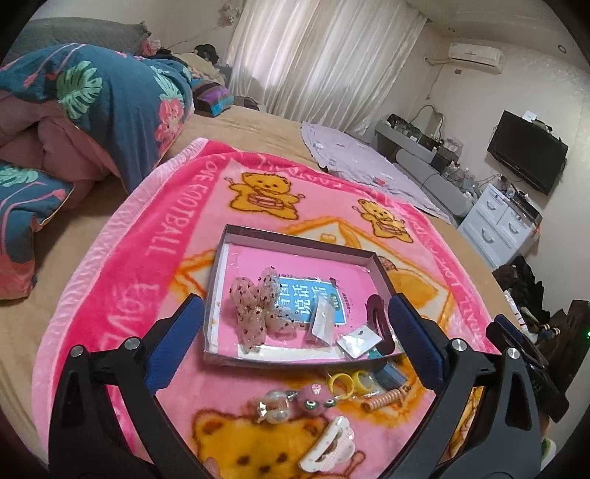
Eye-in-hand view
delta depth the spot at column 328, row 220 vs the spot at column 111, row 249, in centimetres?
28.4
delta depth the spot at column 416, row 80 vs the spot at column 462, row 304, in centimetres?
176.6
delta depth the spot at column 259, row 106 vs the spot at column 201, row 279, in centimetres?
190.2
How long would a straight line from the spot at column 111, row 249 to the spot at column 201, row 279 be, in centimetres?
16.4
Guess how far the spot at column 311, row 175 is from the lens. (Unit: centimetres)
74.2
Length of the straight line joining the spot at column 416, row 80 and the spot at column 259, row 106, in centimetres?
216.6
